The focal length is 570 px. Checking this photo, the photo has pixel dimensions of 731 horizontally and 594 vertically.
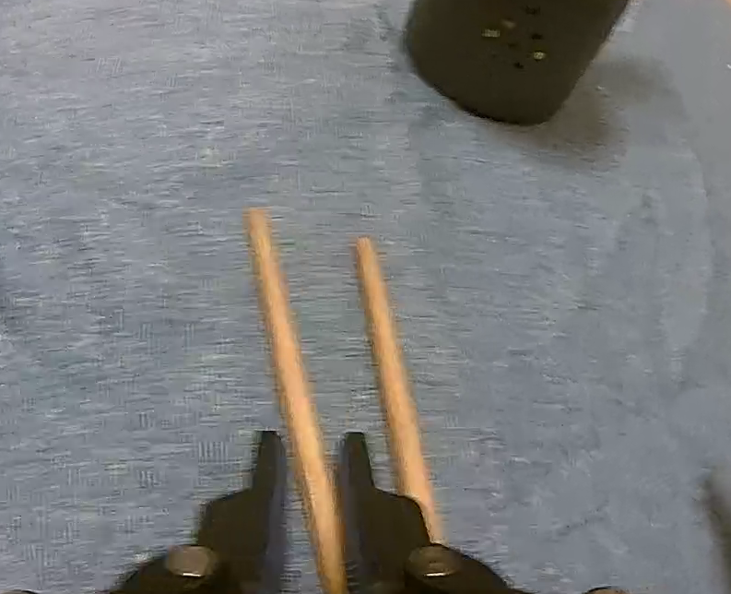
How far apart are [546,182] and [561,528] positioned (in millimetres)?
120

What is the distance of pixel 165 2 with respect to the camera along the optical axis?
0.653 ft

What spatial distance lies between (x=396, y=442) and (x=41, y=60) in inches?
6.99

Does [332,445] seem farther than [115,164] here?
No

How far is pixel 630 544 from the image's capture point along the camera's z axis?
0.135 metres

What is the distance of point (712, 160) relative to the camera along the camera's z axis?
9.60 inches

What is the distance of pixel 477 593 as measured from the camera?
7.2 cm

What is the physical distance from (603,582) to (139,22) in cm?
24.5

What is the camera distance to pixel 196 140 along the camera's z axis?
165mm

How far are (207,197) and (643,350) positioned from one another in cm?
14.4

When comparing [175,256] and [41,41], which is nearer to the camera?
[175,256]

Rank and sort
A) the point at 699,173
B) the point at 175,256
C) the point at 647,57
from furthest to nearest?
the point at 647,57 → the point at 699,173 → the point at 175,256

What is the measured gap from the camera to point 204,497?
4.57 inches

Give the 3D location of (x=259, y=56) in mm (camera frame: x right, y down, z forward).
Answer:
(-37, -88, 192)

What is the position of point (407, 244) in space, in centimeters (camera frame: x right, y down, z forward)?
(1.2, -1.5, 16.5)

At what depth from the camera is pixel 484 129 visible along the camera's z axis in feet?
0.660

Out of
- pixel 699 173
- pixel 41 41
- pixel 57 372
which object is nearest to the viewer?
pixel 57 372

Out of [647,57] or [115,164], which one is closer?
[115,164]

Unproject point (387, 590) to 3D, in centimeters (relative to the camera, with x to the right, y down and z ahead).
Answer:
(0.4, 4.3, 7.6)

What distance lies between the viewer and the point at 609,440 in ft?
0.490

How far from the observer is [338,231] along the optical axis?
0.161 m

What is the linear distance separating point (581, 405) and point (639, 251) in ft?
0.239

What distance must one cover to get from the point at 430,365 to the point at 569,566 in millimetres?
66
